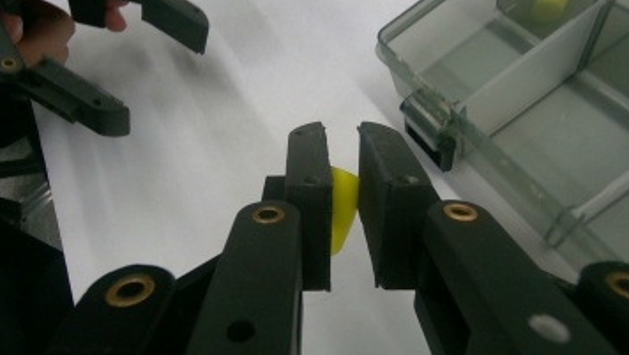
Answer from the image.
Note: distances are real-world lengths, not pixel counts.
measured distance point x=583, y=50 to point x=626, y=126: 34mm
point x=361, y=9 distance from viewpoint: 219mm
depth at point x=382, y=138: 97mm
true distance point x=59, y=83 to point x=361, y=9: 158mm
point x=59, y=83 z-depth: 156mm
